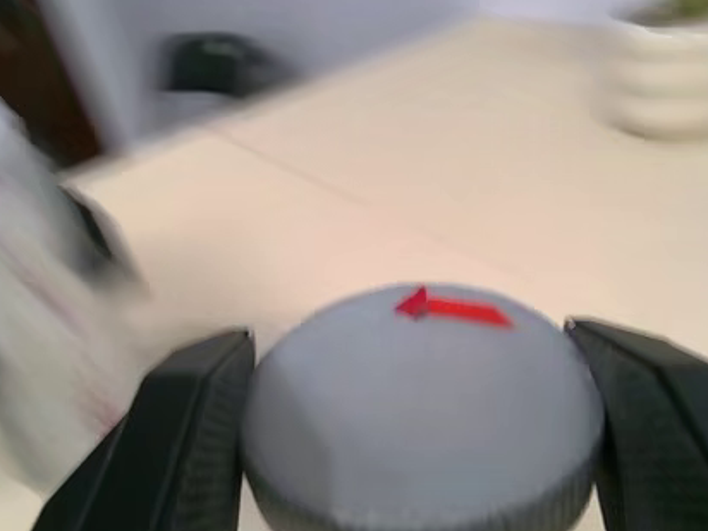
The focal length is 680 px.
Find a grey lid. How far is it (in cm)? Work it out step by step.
Position in the image: (420, 423)
Opposite edges: (241, 435), (602, 435)
Span in the image = 602 − 241 = 361 px
Actual span ≈ 4.5 cm
Depth = focal length × actual span / span in the image = 680 × 4.5 / 361 = 8.5 cm
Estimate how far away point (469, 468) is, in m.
0.077
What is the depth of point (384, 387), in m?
0.090
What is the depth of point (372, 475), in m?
0.078
